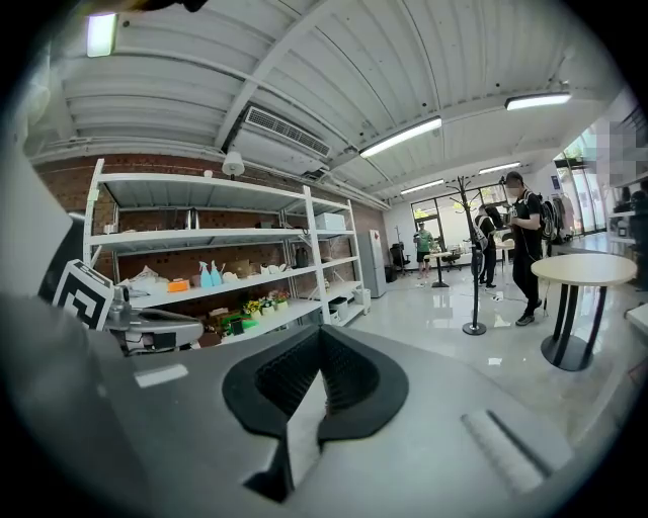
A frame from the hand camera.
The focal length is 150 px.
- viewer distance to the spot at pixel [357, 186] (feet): 12.8
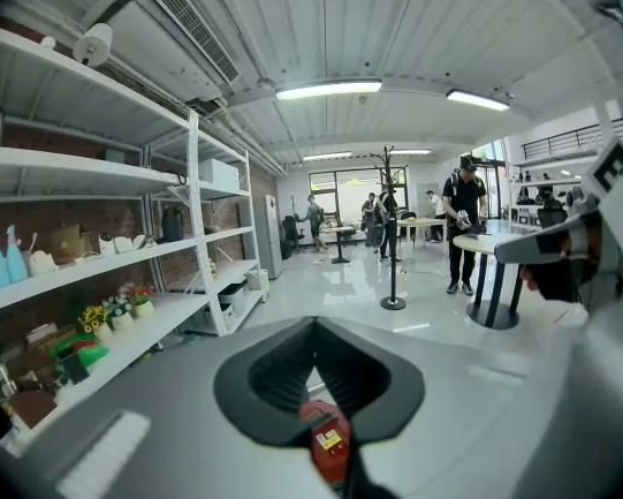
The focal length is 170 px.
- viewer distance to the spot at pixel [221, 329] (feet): 3.9
